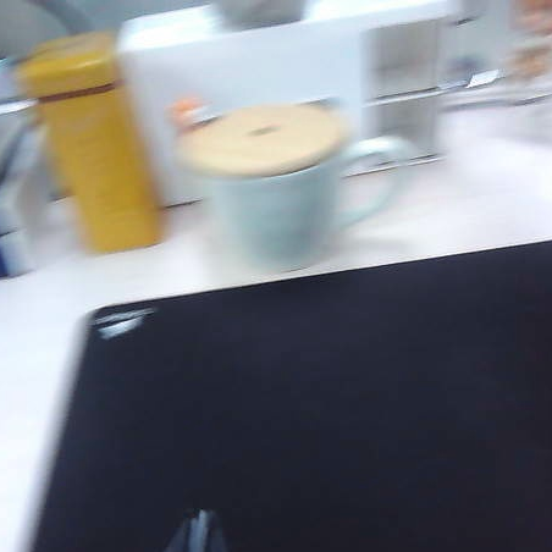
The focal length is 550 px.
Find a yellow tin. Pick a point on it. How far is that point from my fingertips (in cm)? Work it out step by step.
Where the fingertips would meet: at (196, 507), depth ≈ 9.6 cm
Yellow tin: at (90, 139), depth ≈ 34.4 cm
Forward = object depth − fingertip depth = 34.4 − 9.6 = 24.8 cm
Right of the fingertips ≈ -8.9 cm
Down from the fingertips ≈ -13.1 cm
Straight-line distance = √(forward² + right² + down²) = √(24.8² + (-8.9)² + (-13.1)²) = 29.4 cm
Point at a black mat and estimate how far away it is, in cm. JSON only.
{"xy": [364, 414], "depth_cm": 25.0}
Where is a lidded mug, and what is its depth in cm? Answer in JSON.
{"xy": [274, 183], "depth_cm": 30.1}
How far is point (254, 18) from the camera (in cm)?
37.9
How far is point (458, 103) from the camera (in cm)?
51.3
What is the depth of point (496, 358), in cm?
26.4
